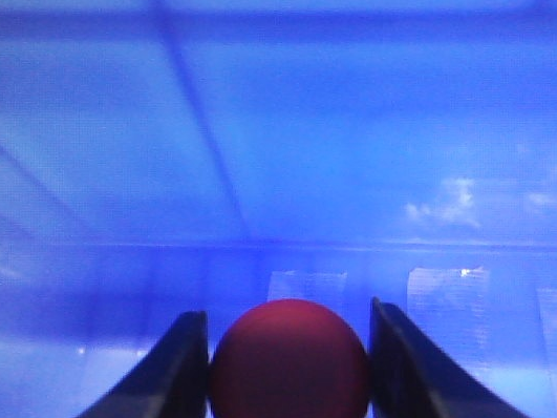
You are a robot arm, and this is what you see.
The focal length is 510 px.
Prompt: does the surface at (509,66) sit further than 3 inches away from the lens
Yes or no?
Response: Yes.

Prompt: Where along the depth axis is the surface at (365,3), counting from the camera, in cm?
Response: It's 12 centimetres away.

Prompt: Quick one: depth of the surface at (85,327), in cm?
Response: 19 centimetres or so.

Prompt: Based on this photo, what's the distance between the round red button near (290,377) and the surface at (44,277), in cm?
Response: Close to 13 centimetres.

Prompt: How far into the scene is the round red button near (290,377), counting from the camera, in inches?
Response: It's 4 inches away.

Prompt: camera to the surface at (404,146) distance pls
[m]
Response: Depth: 0.16 metres.

